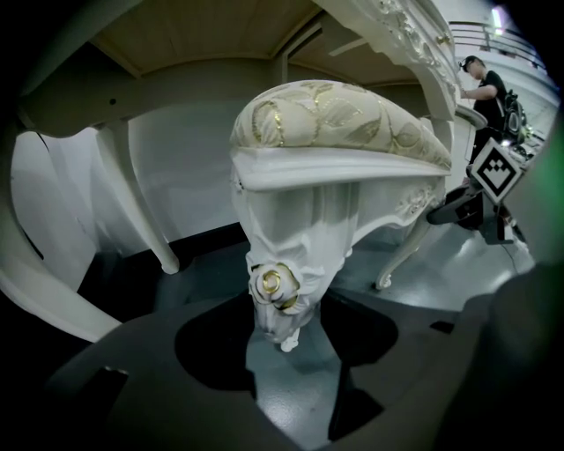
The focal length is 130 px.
Looking through the camera, the point at (175, 196) is about 14in away.
As the crow flies, the point at (187, 148) to the point at (165, 195) is 7in.
A string stretched from the point at (202, 181) to the point at (175, 196) would measure 5in.
The point at (190, 134) lies at a distance from the point at (196, 191) of about 7in.
The camera is separated from the point at (187, 148) by 12in.
Seen from the camera, the point at (196, 151) lies at a depth of 13in.
The distance between the lens and the point at (165, 195) is 14in.
